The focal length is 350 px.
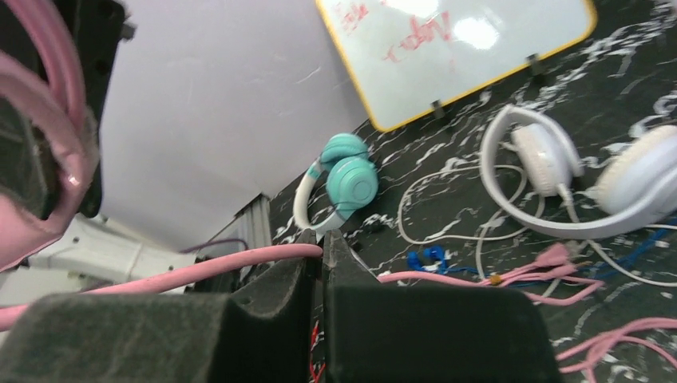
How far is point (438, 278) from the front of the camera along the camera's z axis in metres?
0.433

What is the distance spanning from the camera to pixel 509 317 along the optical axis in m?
0.032

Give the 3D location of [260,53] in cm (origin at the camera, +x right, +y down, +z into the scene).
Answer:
(-14.5, -26.2, 63.9)

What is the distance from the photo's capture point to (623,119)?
40.3cm

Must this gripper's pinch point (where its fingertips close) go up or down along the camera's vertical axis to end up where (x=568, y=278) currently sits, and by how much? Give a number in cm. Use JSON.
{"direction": "down", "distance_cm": 6.7}

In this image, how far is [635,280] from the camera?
0.316 metres

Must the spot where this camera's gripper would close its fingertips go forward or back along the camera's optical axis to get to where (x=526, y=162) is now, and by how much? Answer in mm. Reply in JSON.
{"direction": "forward", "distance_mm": 230}

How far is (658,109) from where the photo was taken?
1.267ft

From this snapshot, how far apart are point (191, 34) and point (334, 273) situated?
0.641 metres

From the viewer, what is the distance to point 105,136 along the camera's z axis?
66.5 cm

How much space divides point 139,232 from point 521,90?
33.20 inches

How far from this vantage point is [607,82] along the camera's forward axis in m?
0.443

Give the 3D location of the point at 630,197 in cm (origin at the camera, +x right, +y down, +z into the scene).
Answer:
(25.7, 0.2, 30.2)

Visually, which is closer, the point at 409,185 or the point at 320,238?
the point at 409,185

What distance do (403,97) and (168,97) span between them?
43.5 cm

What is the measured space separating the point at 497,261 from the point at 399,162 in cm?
25.2

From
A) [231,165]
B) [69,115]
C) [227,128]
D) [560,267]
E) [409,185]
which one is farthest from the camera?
[231,165]

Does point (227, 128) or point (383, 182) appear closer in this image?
point (383, 182)

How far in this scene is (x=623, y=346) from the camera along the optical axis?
0.295m

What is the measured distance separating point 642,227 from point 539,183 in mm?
98

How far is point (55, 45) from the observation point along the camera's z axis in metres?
0.122

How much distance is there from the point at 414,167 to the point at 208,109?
16.30 inches

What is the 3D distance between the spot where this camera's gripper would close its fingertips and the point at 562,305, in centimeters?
30.9

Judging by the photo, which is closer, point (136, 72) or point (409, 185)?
point (409, 185)

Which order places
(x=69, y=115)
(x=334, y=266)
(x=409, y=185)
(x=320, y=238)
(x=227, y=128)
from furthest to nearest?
(x=227, y=128)
(x=320, y=238)
(x=409, y=185)
(x=69, y=115)
(x=334, y=266)

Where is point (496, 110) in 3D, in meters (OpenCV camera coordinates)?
(0.243, -0.130, 0.530)

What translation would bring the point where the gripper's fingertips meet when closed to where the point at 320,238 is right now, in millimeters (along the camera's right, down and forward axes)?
(-24, 56, 443)
